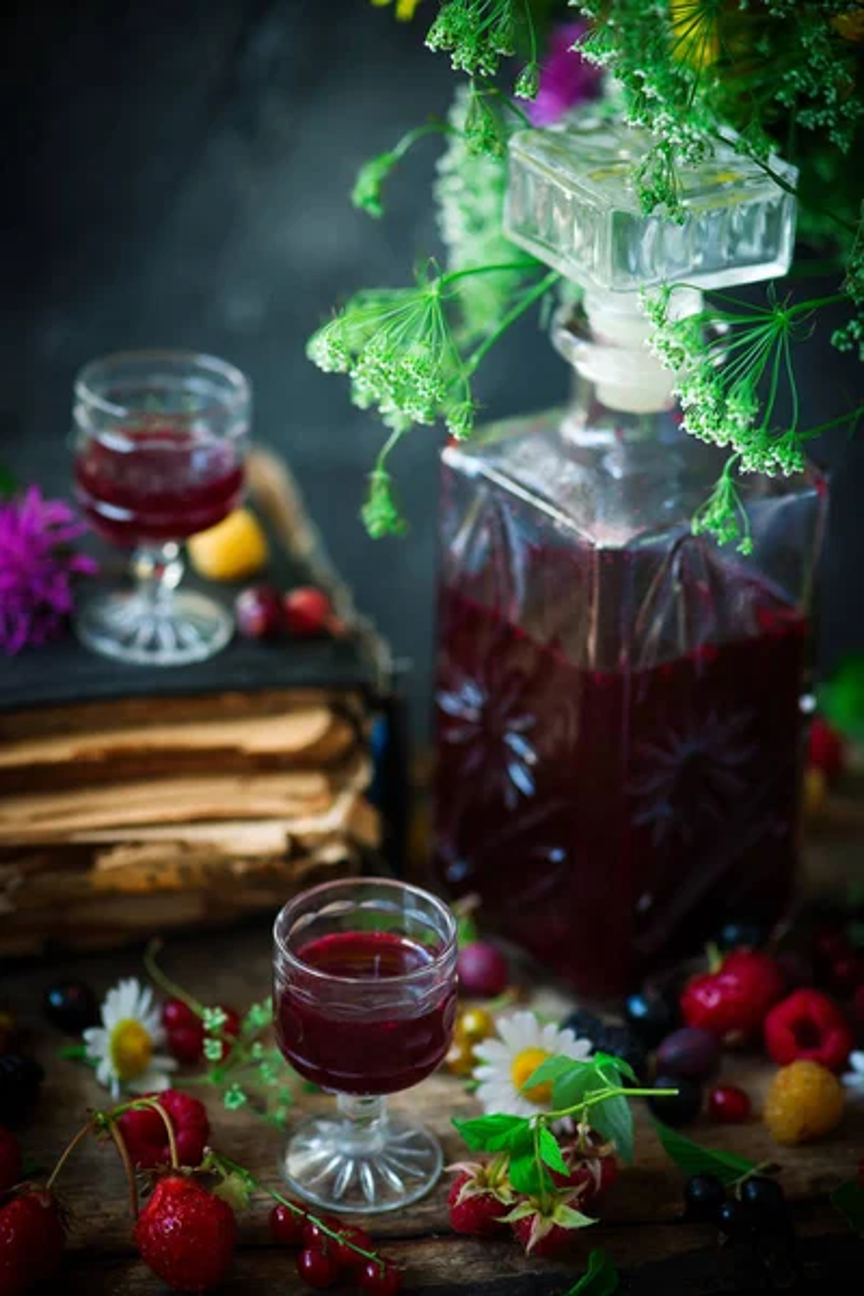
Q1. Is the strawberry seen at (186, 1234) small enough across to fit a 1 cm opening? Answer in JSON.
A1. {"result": false}

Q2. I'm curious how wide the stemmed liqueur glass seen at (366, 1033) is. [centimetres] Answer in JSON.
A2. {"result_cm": 4.1}

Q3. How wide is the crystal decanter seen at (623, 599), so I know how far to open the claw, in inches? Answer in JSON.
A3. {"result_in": 3.6}

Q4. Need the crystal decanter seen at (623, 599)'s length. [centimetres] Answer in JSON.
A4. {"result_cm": 21.8}

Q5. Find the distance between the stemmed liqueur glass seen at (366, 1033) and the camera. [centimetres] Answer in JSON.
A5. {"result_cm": 61.8}

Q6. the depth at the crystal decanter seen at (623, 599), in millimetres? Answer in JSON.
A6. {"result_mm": 663}

